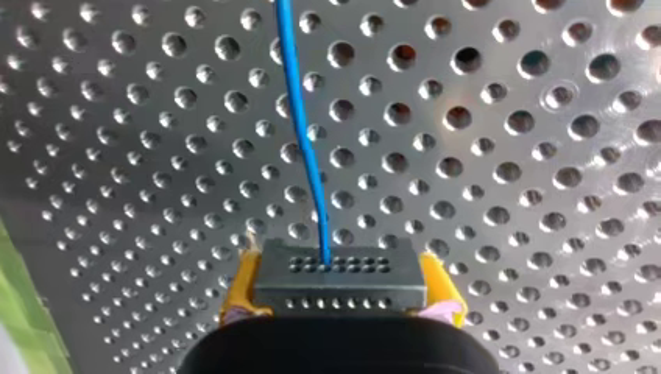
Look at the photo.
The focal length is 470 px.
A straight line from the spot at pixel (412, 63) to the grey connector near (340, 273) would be 7.8 centimetres long.
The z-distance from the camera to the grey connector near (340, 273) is 11.4 centimetres.
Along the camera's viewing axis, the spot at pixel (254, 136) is 18.2 centimetres out.
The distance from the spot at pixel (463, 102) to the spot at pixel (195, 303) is 17.9 centimetres.
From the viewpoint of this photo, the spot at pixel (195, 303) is 25.7 centimetres away.
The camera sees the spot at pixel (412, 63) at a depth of 15.4 centimetres.
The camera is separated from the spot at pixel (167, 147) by 19.5 centimetres.
